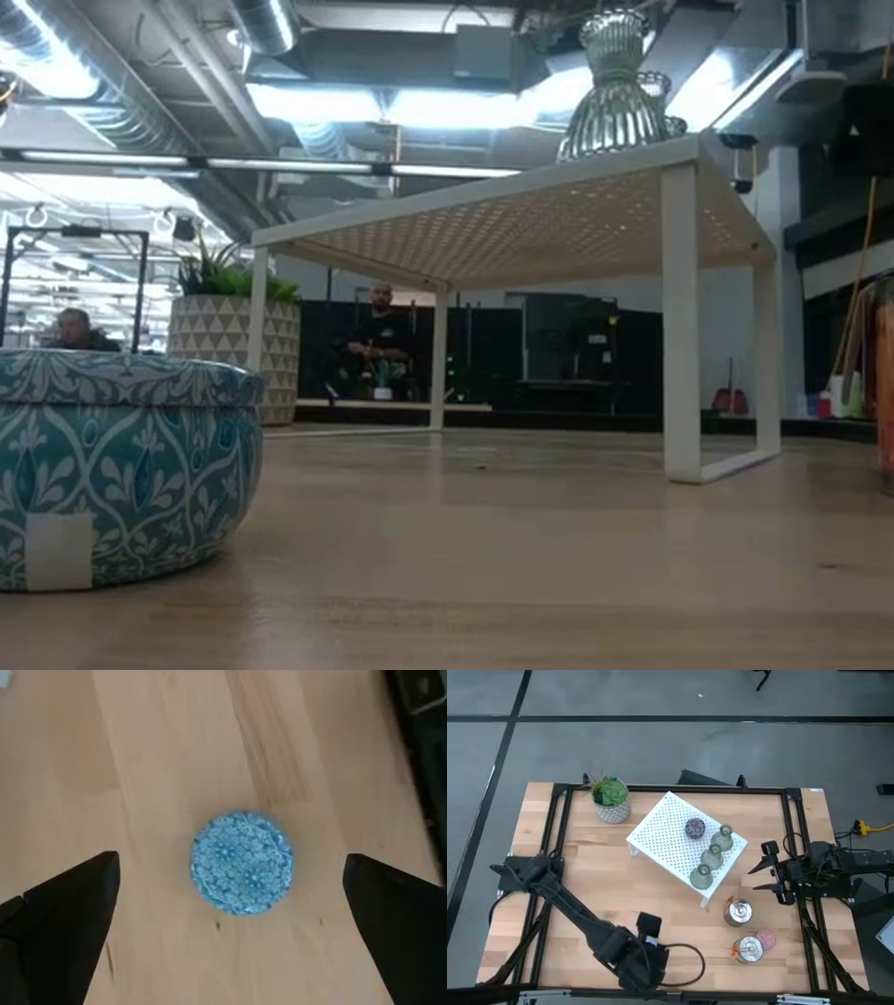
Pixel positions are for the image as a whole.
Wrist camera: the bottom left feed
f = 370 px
- Where's the blue holder at <243, 861> relative to the claw, left or right? Reply in plain English.
- It's right for the blue holder at <243, 861>.
- how far forward must the claw go to be level with the blue holder at <243, 861>
No need to be exact. Reply in plain English.
- Around 10 cm to go.
